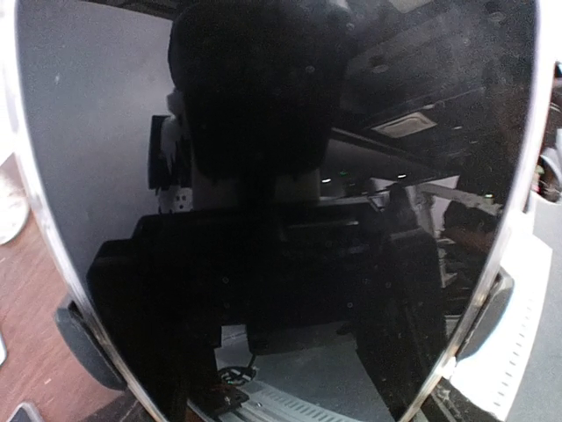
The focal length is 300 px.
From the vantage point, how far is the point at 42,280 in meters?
0.28

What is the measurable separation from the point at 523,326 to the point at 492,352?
54mm

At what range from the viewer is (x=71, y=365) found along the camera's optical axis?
231 mm

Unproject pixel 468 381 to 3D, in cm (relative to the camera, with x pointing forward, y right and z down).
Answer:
(21.9, 17.3, 15.5)

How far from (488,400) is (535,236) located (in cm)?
21.1

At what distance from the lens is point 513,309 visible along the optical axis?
0.25 metres

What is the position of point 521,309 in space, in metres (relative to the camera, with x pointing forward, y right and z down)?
(0.246, 0.256, 0.099)

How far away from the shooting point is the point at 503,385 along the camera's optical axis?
211 mm

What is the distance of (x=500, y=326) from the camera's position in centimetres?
24.1

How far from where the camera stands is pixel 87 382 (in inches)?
8.82

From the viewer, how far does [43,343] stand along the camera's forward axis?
0.24m

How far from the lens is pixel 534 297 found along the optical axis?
0.25m

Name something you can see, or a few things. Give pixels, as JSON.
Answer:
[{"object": "black glass-fronted phone", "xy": [281, 220]}]
